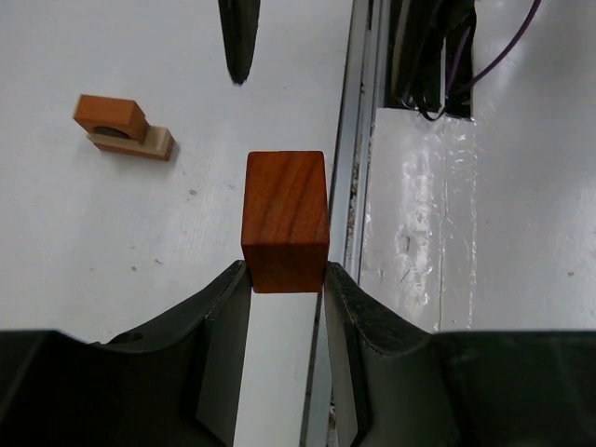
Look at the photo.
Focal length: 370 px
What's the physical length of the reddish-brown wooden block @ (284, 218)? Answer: 57 mm
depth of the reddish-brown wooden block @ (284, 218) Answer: 127 mm
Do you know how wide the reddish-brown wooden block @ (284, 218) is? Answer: 30 mm
